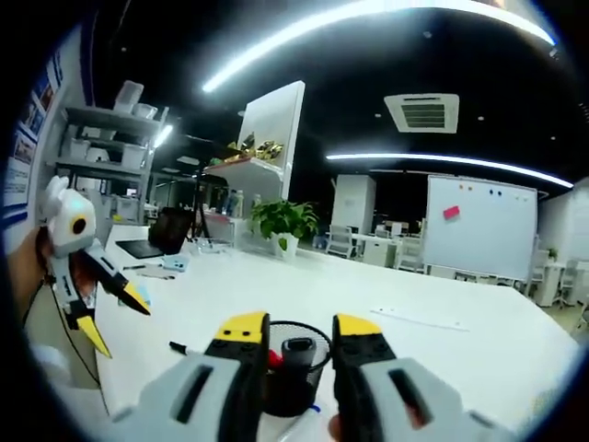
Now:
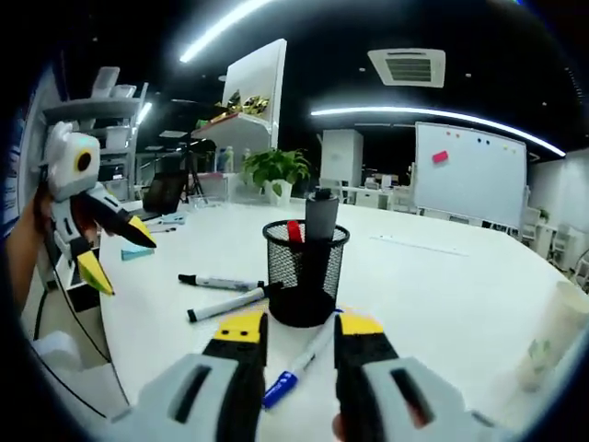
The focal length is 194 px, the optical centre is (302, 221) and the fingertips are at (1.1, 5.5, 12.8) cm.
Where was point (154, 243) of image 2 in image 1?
[147, 311]
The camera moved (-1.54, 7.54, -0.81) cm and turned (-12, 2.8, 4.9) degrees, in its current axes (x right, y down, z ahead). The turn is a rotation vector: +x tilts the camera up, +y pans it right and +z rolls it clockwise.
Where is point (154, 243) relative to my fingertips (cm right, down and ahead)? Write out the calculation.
Same point in image 1: (147, 311)
Lens distortion: too large to triangulate
Estimated depth ≈ 19.2 cm
Right of the camera ≈ -18.9 cm
Down from the camera ≈ 2.8 cm
Offset = (right, down, depth) − fingertips = (-18.9, 2.8, 19.2) − (1.1, 5.5, 12.8) = (-20.0, -2.7, 6.4) cm
Between the fingers? no
